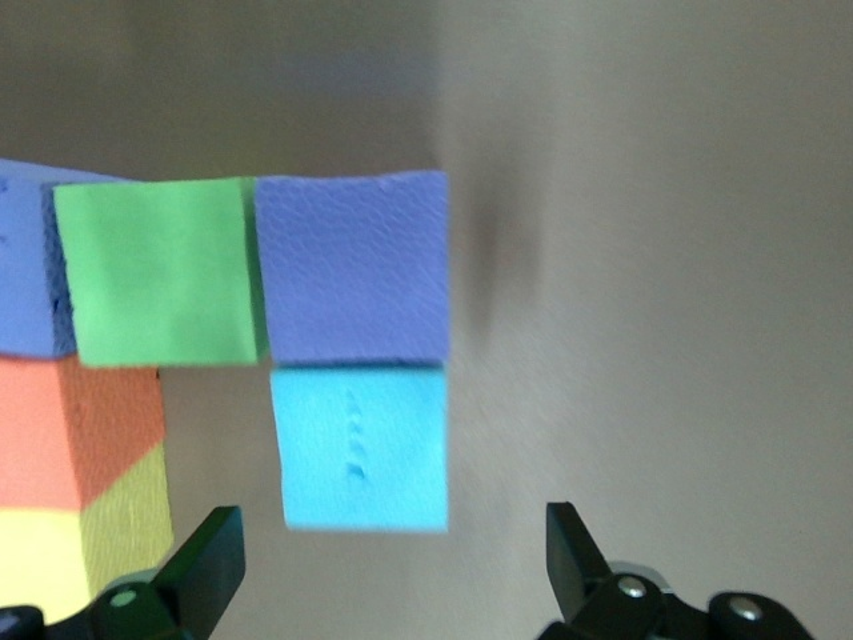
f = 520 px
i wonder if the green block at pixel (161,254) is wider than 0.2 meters No.
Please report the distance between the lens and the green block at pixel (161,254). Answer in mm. Roughly 158 millimeters from the viewpoint.
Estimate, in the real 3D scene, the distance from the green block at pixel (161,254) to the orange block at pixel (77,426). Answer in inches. About 3.0 inches, straight-line.
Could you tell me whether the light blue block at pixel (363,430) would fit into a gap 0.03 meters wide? No.
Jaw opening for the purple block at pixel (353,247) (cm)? 5.7 centimeters
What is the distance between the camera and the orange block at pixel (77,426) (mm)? It's about 182 millimeters away.
